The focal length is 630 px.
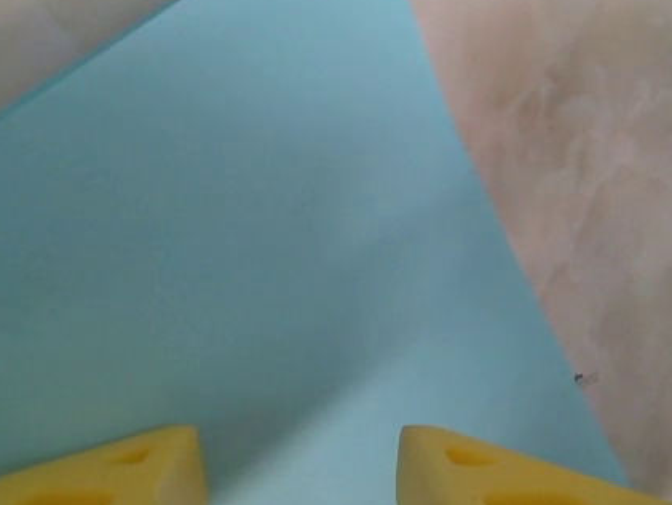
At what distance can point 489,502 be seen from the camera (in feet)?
0.237

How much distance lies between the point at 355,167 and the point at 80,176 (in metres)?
0.047

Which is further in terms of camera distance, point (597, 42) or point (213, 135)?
point (597, 42)

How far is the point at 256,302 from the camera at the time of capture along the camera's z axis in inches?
3.89

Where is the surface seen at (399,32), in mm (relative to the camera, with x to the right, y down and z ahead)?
(11, -39, 112)

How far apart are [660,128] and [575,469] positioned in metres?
0.090

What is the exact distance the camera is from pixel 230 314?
0.316 ft

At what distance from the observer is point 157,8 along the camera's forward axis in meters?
0.085

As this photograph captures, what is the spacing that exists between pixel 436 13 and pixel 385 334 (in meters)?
0.060

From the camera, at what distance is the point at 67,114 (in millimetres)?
79

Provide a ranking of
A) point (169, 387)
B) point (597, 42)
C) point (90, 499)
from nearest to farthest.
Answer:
point (90, 499) → point (169, 387) → point (597, 42)

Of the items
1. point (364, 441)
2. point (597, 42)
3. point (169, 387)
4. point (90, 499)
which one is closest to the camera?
point (90, 499)

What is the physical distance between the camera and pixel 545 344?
14.7 cm

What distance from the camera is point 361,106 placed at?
0.355 feet

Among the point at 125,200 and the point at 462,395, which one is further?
the point at 462,395

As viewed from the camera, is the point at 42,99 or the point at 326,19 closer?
the point at 42,99

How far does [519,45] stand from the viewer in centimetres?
13.2

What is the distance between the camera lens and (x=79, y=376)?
83mm

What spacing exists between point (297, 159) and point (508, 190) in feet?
0.177

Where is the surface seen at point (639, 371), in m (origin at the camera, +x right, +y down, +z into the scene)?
(0.081, 0.031, 0.174)

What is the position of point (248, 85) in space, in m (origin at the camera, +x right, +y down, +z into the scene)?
(-0.013, -0.026, 0.094)

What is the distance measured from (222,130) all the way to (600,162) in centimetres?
10.2

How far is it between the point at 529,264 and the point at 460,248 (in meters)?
0.023
